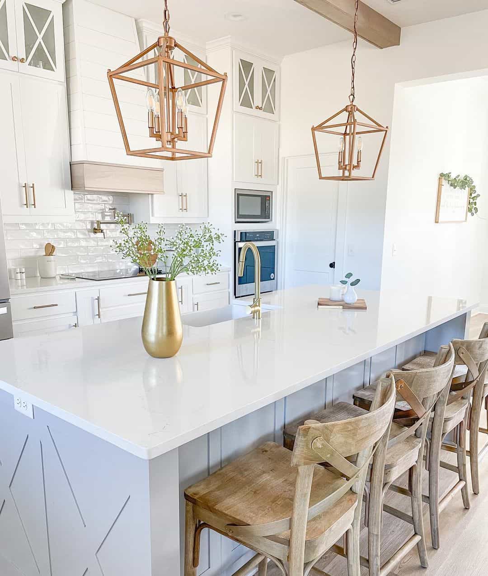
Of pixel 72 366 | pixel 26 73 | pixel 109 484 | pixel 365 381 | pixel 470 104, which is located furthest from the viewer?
pixel 470 104

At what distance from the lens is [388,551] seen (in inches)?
80.5

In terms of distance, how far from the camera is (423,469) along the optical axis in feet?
8.46

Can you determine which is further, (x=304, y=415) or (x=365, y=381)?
(x=365, y=381)

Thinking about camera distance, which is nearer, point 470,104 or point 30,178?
point 30,178

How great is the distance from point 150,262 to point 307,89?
3.86 meters

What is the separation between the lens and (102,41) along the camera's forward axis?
11.8 ft

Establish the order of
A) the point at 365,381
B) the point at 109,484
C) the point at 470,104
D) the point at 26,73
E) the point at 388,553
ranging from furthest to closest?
the point at 470,104 → the point at 26,73 → the point at 365,381 → the point at 388,553 → the point at 109,484

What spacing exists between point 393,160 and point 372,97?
60cm

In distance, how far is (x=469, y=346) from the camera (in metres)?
1.94

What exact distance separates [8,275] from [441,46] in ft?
12.9

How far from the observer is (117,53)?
146 inches

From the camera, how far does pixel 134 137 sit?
12.9 ft

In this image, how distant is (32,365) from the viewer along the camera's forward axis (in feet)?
5.18

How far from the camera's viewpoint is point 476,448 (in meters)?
2.41

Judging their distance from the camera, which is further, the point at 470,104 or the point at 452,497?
the point at 470,104

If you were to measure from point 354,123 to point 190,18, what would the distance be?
225cm

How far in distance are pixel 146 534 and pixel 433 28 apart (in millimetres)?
4275

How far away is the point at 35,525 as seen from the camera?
158cm

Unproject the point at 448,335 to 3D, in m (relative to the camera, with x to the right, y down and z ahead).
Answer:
(1.34, 0.31, 3.05)

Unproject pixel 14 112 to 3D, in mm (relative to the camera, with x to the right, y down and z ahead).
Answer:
(-1601, -1226, 3236)

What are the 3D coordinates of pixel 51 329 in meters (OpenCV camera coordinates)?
(-1.38, 0.30, 3.33)

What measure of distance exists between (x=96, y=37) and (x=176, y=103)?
261 cm
